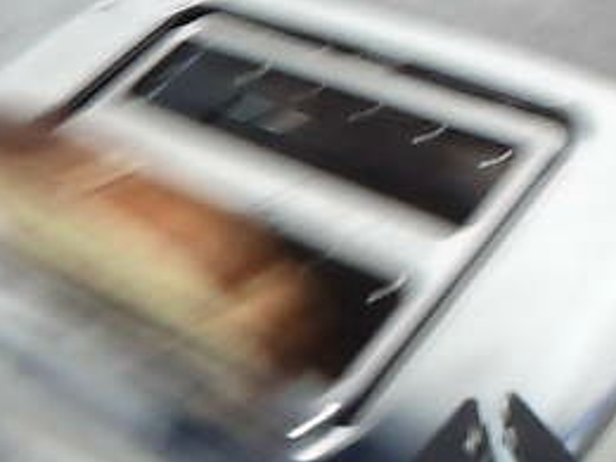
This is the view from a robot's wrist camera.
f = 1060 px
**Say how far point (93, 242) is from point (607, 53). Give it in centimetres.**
It's about 36.1 cm.

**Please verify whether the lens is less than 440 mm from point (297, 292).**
yes

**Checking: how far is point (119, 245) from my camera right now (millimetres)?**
Depth: 299 mm.

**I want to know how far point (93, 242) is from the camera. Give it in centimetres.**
It's roughly 30.2 cm from the lens.

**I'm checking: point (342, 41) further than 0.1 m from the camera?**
yes

